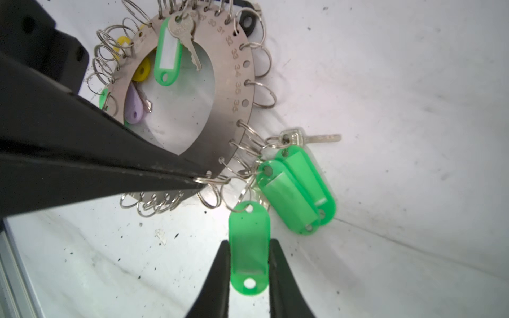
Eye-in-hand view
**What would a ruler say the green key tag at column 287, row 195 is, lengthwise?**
4.8 centimeters

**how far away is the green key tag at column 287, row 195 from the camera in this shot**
10.3 centimeters

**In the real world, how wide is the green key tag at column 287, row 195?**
2.0 centimeters

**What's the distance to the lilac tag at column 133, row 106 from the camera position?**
15.4 centimeters

